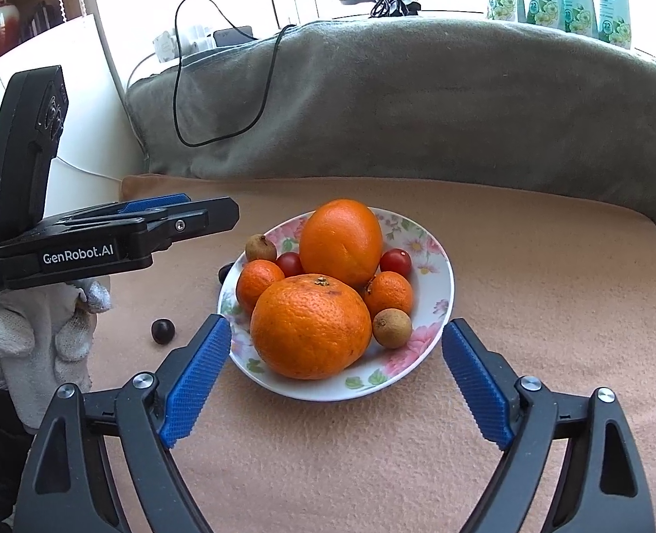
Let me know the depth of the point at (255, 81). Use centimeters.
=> 28.4 centimetres
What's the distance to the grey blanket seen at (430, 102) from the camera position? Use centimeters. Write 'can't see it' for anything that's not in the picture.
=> 23.7 centimetres
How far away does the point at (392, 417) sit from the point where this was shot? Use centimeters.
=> 16.7 centimetres
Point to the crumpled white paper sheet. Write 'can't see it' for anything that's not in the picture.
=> can't see it
